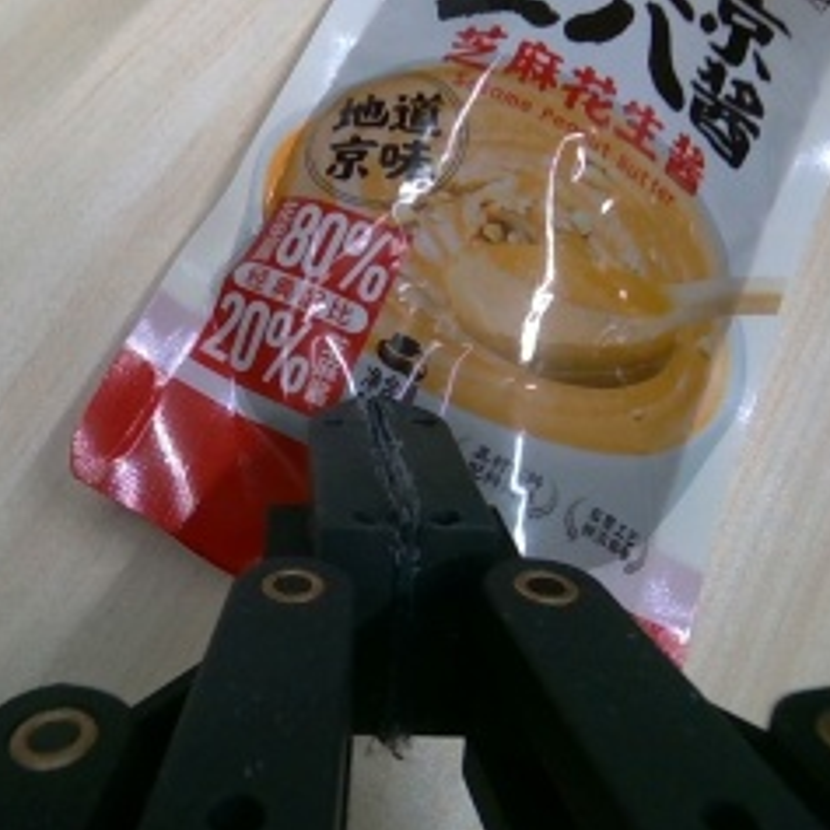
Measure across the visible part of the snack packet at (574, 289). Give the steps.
Actual size: about 9.3 cm
Edge pixels: (240, 174), (763, 354)
Size in pixels = sqrt((763 - 240)^2 + (354 - 174)^2) = 553 px
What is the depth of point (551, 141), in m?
0.115
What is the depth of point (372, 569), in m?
0.076
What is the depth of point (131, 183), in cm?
12.5
